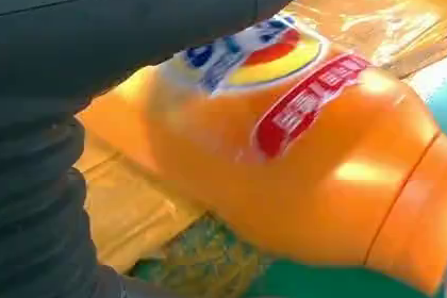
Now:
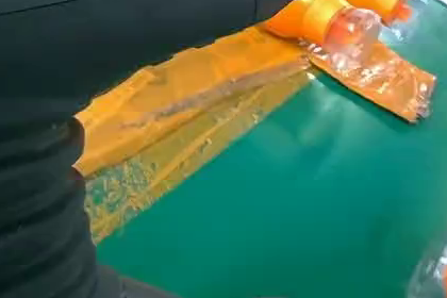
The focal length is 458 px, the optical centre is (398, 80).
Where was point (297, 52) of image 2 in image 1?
[439, 31]
